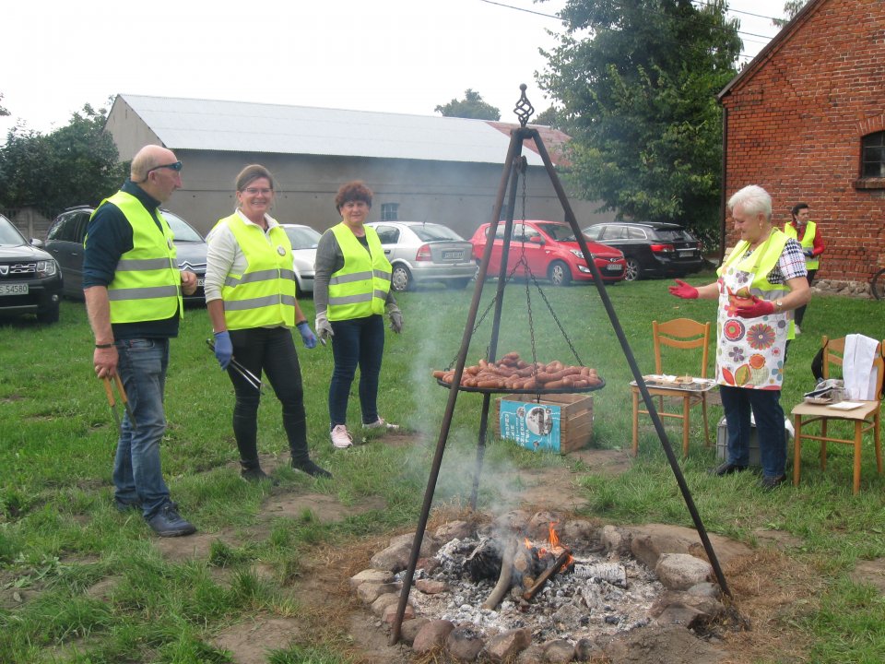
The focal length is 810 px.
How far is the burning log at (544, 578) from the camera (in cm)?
383.8
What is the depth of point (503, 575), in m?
3.816
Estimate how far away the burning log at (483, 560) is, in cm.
398.6
